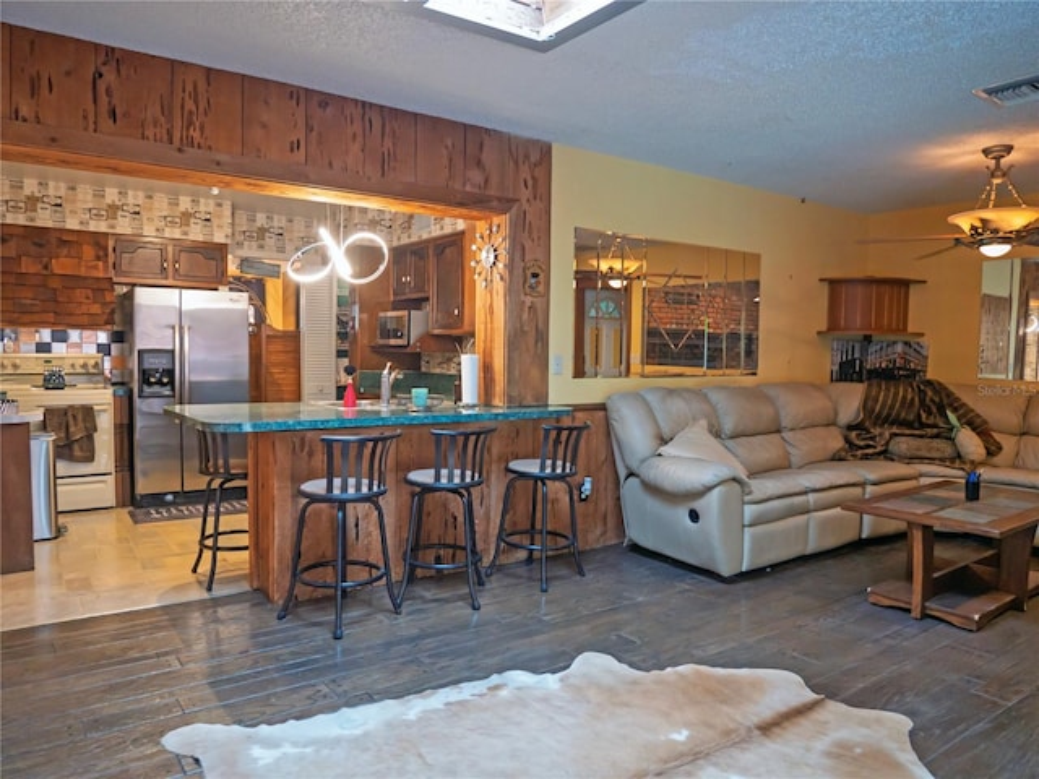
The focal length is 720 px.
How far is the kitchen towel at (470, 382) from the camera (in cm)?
441.8
